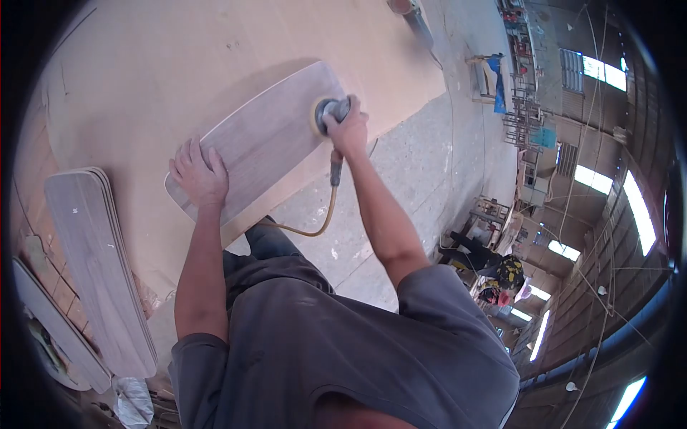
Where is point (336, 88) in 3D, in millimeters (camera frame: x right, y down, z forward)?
(-32, -344, 520)

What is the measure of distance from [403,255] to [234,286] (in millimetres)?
385

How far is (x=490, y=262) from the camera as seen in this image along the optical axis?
2.64 metres

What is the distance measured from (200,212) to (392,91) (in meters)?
0.71

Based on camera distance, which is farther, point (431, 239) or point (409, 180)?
point (431, 239)

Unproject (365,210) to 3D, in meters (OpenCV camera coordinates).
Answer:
(0.030, -0.010, 0.386)

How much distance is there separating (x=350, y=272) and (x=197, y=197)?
1762 millimetres

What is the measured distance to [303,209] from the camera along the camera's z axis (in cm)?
146.5

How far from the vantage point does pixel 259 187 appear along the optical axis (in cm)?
43.5

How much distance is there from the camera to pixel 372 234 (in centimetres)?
38.0

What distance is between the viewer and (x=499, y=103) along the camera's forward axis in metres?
2.42

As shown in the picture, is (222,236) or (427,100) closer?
(222,236)

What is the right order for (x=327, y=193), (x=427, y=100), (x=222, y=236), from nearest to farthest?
(x=222, y=236) → (x=427, y=100) → (x=327, y=193)

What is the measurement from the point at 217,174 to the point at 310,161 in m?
0.27

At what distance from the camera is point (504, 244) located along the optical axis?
2.95 meters

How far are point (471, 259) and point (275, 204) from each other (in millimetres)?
3257

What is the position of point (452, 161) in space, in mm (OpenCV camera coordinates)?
(1474, -770, 2814)

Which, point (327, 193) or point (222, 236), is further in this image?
point (327, 193)

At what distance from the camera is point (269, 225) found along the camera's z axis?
747 mm

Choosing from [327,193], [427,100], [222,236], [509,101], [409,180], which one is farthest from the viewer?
[509,101]

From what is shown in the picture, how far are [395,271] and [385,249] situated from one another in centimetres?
4.0

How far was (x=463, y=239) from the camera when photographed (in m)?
3.65

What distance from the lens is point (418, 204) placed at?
2407 millimetres
